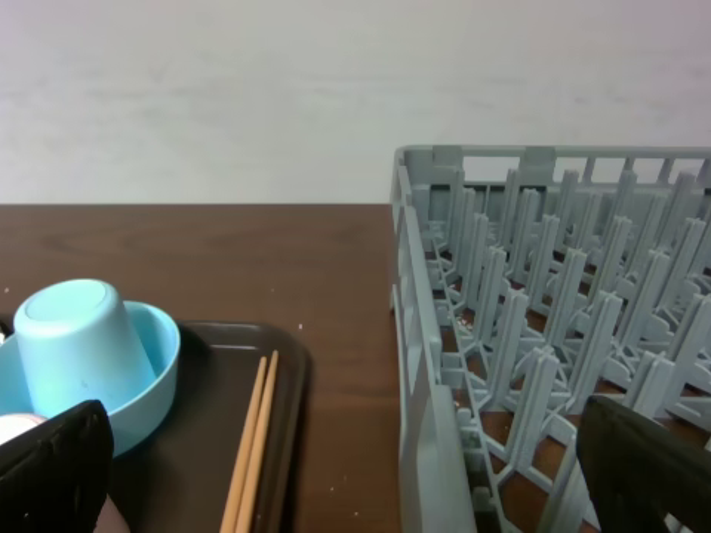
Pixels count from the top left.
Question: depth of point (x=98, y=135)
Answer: That's 0.577 metres.

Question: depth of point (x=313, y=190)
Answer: That's 0.616 metres.

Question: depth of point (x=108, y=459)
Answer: That's 0.094 metres.

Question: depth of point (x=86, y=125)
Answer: That's 0.571 metres.

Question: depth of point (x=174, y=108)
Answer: That's 0.563 metres.

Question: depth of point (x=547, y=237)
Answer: That's 0.431 metres.

